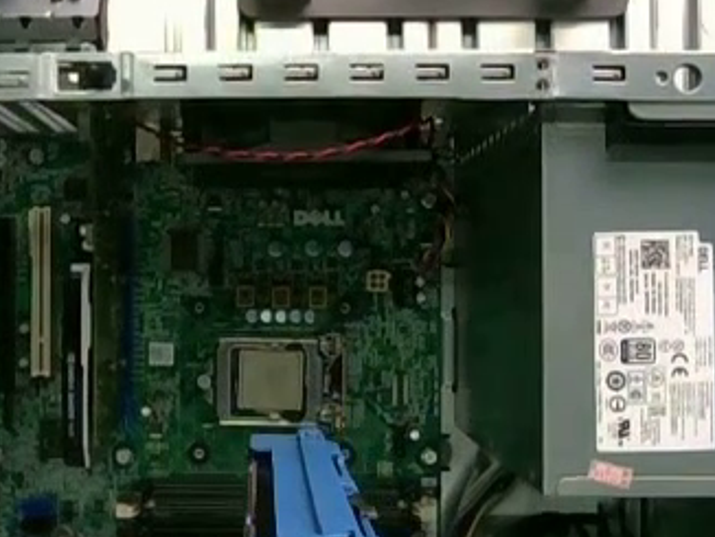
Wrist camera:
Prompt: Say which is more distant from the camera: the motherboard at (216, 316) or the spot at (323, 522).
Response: the motherboard at (216, 316)

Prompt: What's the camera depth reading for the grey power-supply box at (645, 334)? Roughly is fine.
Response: 0.32 m

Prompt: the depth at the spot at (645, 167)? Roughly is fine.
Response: 0.32 m

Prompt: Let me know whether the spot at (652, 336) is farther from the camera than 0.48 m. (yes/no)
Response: no

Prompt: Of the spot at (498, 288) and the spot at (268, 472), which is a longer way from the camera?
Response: the spot at (498, 288)

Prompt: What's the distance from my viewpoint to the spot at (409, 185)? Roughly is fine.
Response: 0.45 m

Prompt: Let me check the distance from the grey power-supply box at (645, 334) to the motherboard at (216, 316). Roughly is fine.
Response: 0.21 m

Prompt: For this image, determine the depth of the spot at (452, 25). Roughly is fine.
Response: 0.47 m

